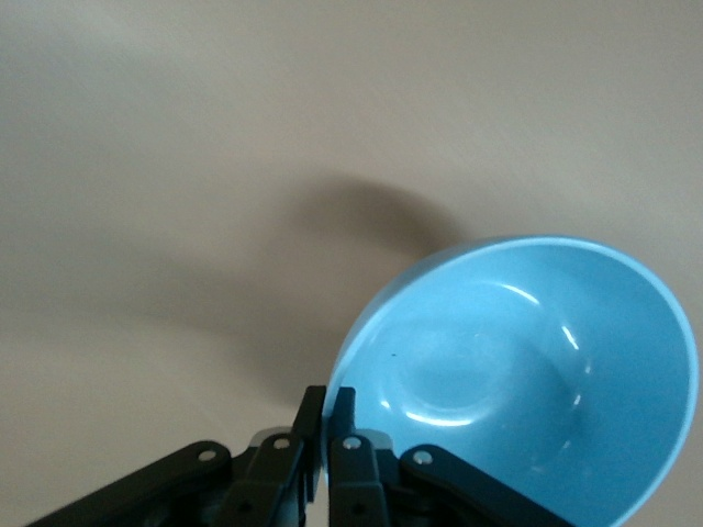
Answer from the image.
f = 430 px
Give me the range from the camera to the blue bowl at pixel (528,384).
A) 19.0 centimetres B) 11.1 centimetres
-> A
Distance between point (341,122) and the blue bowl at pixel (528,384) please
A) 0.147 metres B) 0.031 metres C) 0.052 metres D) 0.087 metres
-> A
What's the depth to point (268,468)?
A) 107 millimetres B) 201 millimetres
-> A
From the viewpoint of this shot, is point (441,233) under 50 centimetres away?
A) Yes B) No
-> A
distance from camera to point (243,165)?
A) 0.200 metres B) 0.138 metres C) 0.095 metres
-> A
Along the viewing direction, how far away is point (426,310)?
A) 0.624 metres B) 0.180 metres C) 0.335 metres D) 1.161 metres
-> B
